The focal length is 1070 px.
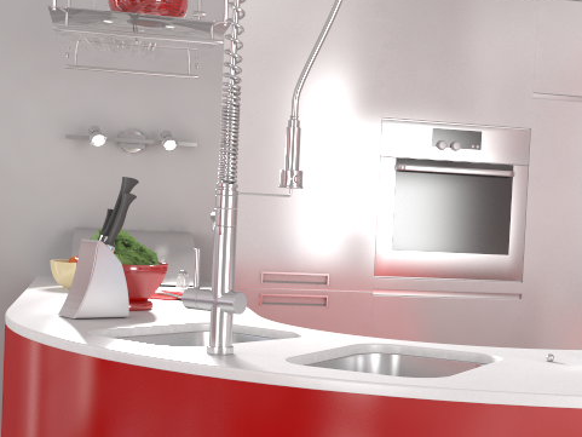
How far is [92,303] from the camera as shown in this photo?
2475 millimetres

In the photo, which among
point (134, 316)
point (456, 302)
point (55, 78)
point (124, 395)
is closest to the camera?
point (124, 395)

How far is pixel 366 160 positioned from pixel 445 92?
0.41m

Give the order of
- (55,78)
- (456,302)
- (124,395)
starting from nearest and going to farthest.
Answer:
(124,395) < (55,78) < (456,302)

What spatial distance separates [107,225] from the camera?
2.54m

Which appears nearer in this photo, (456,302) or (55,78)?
(55,78)

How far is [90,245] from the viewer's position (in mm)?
2509

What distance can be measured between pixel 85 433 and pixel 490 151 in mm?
2462

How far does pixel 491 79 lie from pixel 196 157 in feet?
3.83

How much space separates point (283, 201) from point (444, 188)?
2.04 feet

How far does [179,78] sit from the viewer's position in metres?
3.90

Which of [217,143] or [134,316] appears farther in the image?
[217,143]

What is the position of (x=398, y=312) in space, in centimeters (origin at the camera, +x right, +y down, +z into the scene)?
(41, 36, 405)

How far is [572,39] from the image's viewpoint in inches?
163

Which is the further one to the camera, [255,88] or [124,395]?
[255,88]

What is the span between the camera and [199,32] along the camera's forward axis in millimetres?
2986

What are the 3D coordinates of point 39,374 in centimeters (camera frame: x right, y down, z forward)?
(-50, 31, 218)

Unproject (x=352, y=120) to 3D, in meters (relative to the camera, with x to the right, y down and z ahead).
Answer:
(0.23, -0.36, 4.01)

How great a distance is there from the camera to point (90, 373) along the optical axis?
2.02m

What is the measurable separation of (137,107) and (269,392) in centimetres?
227

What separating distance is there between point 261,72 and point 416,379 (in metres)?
2.36

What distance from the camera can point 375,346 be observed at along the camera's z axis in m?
2.23

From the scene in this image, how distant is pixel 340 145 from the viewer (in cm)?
400
